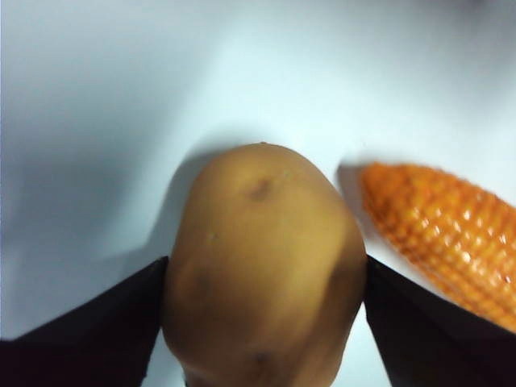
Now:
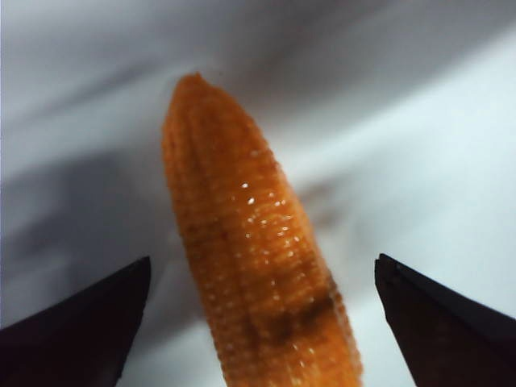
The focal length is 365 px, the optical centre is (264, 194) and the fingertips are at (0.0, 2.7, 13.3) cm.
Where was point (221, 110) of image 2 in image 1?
[430, 185]
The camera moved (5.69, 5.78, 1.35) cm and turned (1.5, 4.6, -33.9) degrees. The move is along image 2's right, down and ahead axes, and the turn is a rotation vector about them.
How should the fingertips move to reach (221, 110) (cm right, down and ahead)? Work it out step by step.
Match in image 1: (430, 185)
Lens distortion: small
With the camera's turn undone = (430, 185) rotated by (-1.5, -4.6, 33.9) degrees = (373, 277)
Disparity in y = 277 - 110 = 167 px
Pixels from centre = 277 - 194 = 83 px
Depth = (focal length * move down - pixels from centre * move ahead) / disparity = (365 * 5.78 - 83 * 1.35) / 167 = (2109.7 - 112.05) / 167 = 1997.65 / 167 = 12.0 cm
Right of the camera = (x - centre x) * depth / focal length = (221 - 264) * 12.0 / 365 = -1.4 cm
Down from the camera = (y - centre y) * depth / focal length = (110 - 194) * 12.0 / 365 = -2.8 cm
From the fingertips = (right, down, depth) - fingertips = (-1.4, -2.8, 12.0) - (0.0, 2.7, 13.3) = (-1.4, -5.5, -1.3) cm
Would the fingertips close on that exact spot? no
